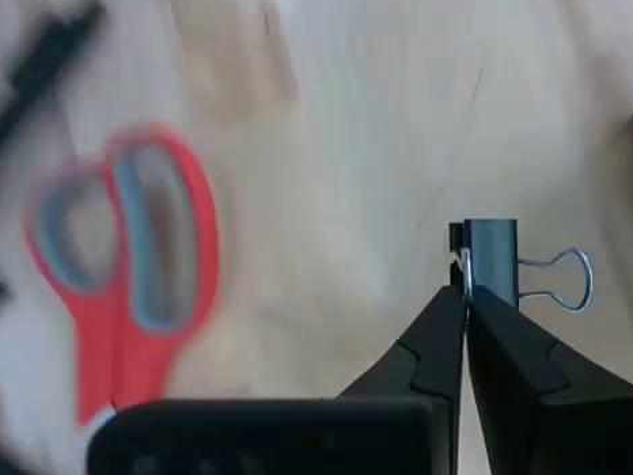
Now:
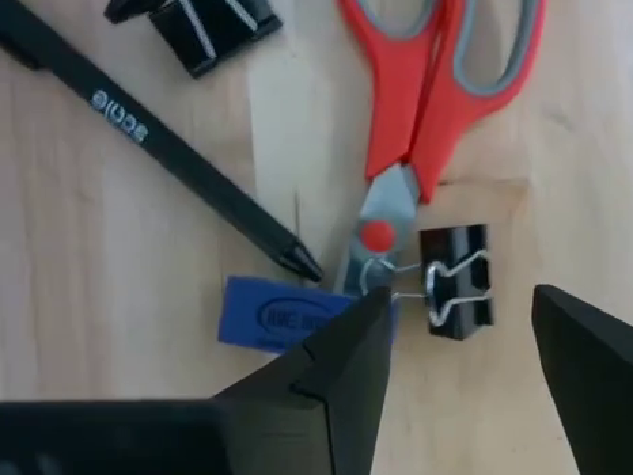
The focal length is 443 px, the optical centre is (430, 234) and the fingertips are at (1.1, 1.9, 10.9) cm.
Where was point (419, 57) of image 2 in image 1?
[108, 308]
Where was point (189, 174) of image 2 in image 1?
out of view
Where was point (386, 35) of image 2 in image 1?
[79, 294]
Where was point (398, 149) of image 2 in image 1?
[102, 393]
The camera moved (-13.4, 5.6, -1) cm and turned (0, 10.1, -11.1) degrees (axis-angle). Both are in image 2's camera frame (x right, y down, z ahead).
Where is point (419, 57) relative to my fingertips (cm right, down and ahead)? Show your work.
Match in image 1: (108, 308)
Lens distortion: small
Without the rotation = (108, 308) rotated by (0, -10.1, 11.1) degrees = (-41, 238)
Parallax in x = -41 - 419 = -460 px
Pixels from centre = -41 - 430 = -471 px
Depth = (focal length * move right - pixels from centre * move ahead) / parallax = (443 * (-13.4) - (-471) * (-1)) / (-460) = (-5936.2 - 471) / (-460) = -6407.2 / (-460) = 13.9 cm
Right of the camera = (x - centre x) * depth / focal length = (419 - 430) * 13.9 / 443 = -0.3 cm
Down from the camera = (y - centre y) * depth / focal length = (57 - 234) * 13.9 / 443 = -5.6 cm
Offset = (right, down, depth) - fingertips = (-0.3, -5.6, 13.9) - (1.1, 1.9, 10.9) = (-1.4, -7.5, 3.0) cm
Between the fingers? no
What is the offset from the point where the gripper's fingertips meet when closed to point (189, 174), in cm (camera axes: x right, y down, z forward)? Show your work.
Match in image 1: out of view, so can't triangulate
Depth ~ 12.6 cm
Right of the camera = (x - centre x) * depth / focal length = (189 - 430) * 12.6 / 443 = -6.9 cm
Down from the camera = (y - centre y) * depth / focal length = (174 - 234) * 12.6 / 443 = -1.7 cm
Offset = (right, down, depth) - fingertips = (-6.9, -1.7, 12.6) - (1.1, 1.9, 10.9) = (-8.0, -3.6, 1.7) cm
Between the fingers? no
